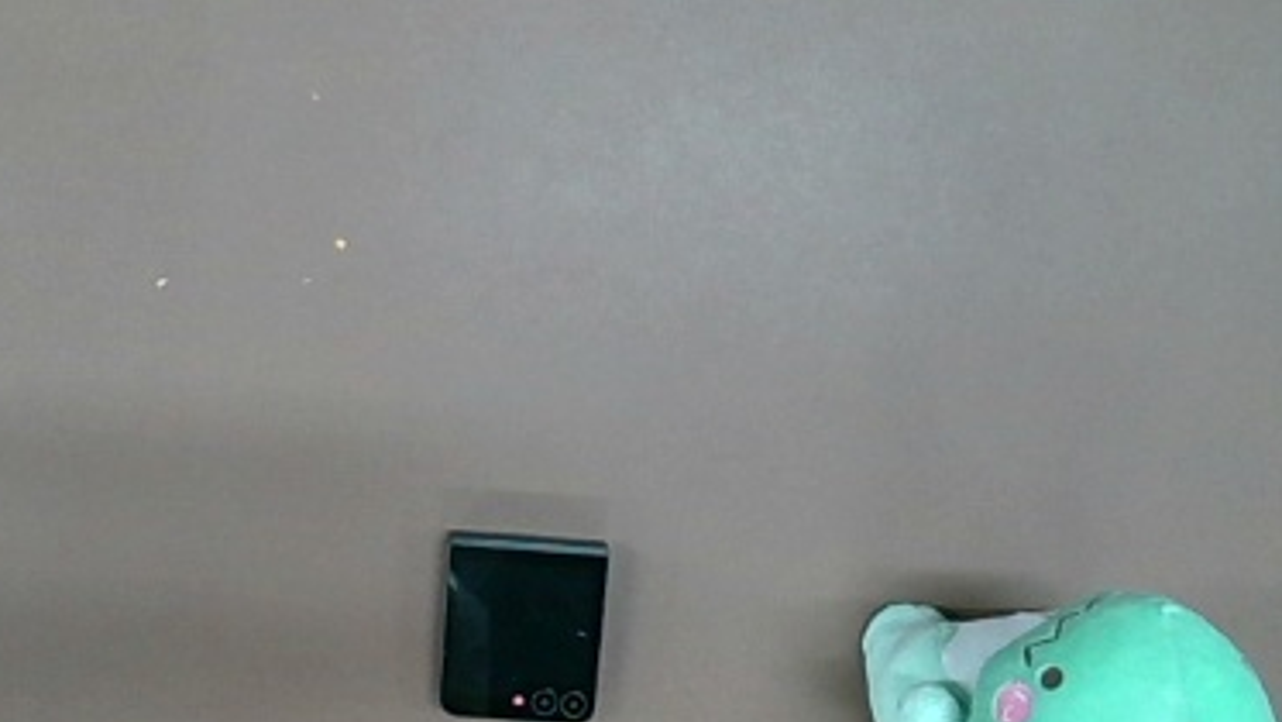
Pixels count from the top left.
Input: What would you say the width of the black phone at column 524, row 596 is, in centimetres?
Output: about 6.9 cm
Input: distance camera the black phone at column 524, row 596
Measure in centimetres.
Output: about 59.3 cm
